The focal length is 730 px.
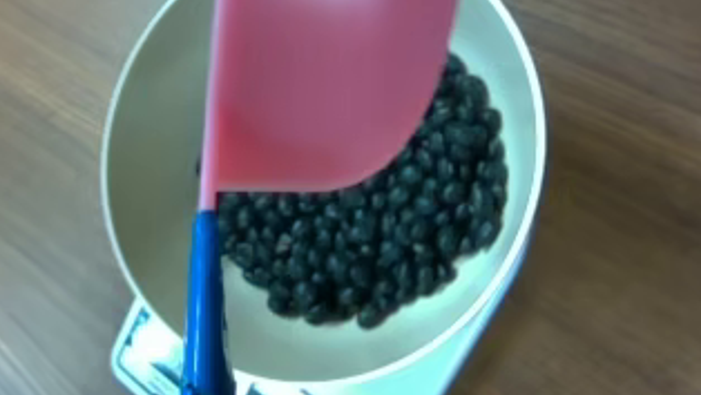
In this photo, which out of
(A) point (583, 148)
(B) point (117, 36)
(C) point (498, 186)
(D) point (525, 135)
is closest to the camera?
(D) point (525, 135)

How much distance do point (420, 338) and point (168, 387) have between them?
6.34 inches

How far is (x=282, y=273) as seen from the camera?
0.302 meters

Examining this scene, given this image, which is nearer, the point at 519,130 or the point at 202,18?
the point at 519,130

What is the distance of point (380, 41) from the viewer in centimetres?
11.8

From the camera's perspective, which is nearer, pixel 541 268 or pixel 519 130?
pixel 519 130

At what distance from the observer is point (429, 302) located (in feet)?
0.958

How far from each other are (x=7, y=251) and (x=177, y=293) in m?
0.206

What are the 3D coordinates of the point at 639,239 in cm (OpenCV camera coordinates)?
(11.3, 1.7, 31.6)

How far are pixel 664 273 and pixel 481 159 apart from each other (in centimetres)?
8.8

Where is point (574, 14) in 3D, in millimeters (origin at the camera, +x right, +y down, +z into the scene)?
(95, -80, 334)

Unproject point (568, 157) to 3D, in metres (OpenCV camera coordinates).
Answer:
(0.090, -0.017, 0.328)

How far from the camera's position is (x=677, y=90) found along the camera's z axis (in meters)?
0.318

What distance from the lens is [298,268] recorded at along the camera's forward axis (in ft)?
0.975

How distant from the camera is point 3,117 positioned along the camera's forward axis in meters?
0.445

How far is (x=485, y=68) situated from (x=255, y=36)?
184mm

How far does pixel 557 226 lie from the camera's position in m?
0.327

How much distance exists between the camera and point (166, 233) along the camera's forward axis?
0.303m

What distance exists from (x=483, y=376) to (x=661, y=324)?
72 millimetres

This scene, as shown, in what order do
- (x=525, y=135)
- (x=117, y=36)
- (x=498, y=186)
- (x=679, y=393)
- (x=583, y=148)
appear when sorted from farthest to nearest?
(x=117, y=36)
(x=583, y=148)
(x=679, y=393)
(x=498, y=186)
(x=525, y=135)

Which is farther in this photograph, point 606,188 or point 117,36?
point 117,36

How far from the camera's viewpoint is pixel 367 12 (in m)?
0.116

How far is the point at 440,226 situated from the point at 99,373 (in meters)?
0.224
